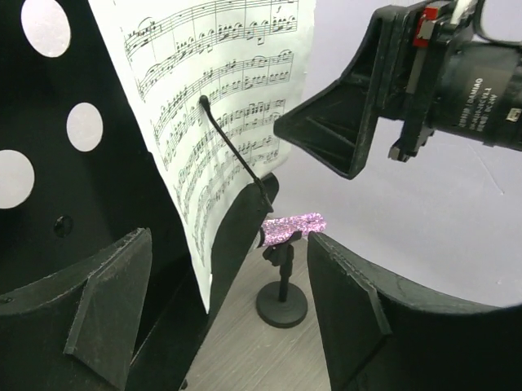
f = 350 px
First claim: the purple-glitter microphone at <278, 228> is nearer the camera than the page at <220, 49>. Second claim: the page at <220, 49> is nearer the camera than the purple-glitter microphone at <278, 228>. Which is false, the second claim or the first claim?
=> The first claim
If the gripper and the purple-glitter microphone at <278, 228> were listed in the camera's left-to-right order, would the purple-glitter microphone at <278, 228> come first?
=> No
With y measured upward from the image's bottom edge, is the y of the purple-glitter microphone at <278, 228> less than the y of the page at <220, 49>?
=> Yes
